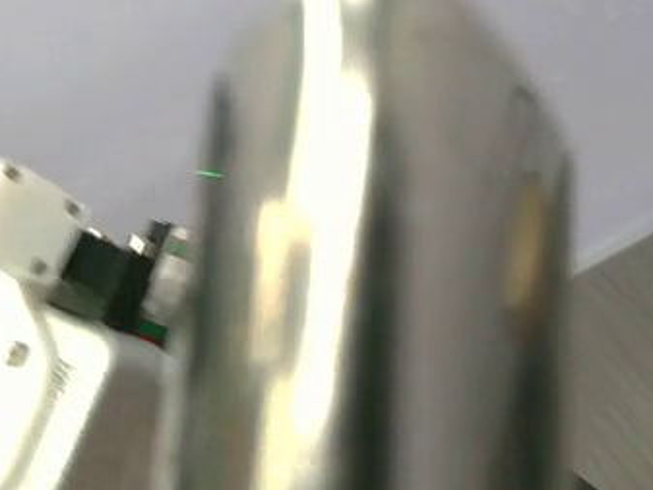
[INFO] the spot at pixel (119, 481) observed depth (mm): 158
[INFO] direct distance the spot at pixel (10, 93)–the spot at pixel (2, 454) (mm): 518
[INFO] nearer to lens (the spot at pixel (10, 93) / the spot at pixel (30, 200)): spot at pixel (30, 200)
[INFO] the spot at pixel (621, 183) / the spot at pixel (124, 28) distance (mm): 481
